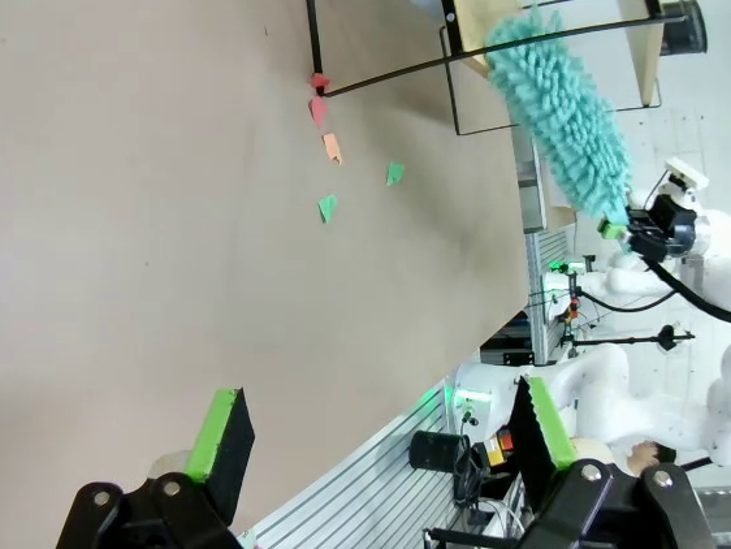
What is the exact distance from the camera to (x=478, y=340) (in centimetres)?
82.6

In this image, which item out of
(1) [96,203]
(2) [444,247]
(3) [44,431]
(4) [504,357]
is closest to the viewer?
(3) [44,431]

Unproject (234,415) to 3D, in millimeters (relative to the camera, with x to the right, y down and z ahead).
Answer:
(-37, 40, 127)

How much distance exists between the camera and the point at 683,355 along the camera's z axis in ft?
9.519

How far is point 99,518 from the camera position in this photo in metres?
0.082

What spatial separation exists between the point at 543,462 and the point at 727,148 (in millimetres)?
3547

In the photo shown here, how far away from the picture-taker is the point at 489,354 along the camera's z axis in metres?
2.179

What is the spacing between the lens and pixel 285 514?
58.1cm

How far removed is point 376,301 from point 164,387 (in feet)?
0.940

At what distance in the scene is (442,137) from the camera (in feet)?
2.420

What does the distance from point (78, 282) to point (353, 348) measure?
0.984 feet

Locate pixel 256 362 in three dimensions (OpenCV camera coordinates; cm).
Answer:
(-8.9, 7.2, 37.4)

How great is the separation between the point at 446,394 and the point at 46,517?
0.896 m

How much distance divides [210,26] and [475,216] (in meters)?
0.609

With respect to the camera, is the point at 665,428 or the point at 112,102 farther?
the point at 665,428

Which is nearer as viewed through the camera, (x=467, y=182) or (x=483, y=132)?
(x=467, y=182)

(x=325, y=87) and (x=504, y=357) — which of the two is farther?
(x=504, y=357)

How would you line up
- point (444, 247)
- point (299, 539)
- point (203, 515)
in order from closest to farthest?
point (203, 515) < point (299, 539) < point (444, 247)

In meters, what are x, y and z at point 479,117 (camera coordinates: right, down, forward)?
(0.235, -0.319, 0.911)

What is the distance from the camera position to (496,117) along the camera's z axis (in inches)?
40.39

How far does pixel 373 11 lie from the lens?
22.59 inches

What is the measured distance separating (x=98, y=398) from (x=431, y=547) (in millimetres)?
946

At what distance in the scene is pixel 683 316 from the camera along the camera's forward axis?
2858 millimetres
